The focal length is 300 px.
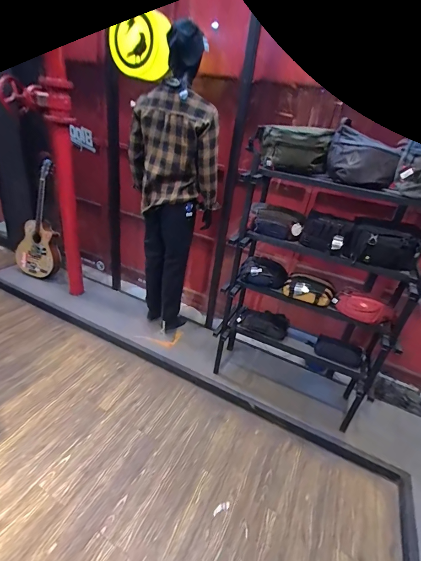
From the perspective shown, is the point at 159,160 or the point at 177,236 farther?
the point at 177,236

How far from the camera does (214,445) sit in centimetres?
165.6

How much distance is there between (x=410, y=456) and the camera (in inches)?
66.18

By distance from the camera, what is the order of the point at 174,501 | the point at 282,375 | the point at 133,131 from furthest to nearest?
the point at 282,375 > the point at 133,131 > the point at 174,501

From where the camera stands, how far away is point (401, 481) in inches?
61.29

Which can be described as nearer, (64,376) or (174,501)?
(174,501)

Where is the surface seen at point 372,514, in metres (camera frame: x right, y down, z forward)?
(0.773, 1.119, 1.448)

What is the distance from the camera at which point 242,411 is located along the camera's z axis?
1842 millimetres

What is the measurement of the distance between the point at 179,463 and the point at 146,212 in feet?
4.58

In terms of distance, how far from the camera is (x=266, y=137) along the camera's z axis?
1361mm

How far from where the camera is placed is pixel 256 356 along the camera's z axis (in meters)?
2.12

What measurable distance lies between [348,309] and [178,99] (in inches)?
54.39

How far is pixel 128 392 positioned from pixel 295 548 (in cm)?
113.0

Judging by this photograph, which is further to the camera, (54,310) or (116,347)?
(54,310)

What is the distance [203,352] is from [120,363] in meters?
0.66

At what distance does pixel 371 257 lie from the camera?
1.34m

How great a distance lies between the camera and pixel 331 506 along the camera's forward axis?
4.793ft

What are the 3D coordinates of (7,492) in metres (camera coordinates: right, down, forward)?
(-0.891, 0.929, 1.329)

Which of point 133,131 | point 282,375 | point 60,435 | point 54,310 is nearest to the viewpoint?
point 60,435

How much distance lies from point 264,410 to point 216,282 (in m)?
0.97

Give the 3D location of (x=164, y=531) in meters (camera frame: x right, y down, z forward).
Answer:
(-0.194, 1.073, 1.293)

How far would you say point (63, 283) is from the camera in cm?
265.0

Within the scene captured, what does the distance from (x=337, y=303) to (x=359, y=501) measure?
98.1 cm
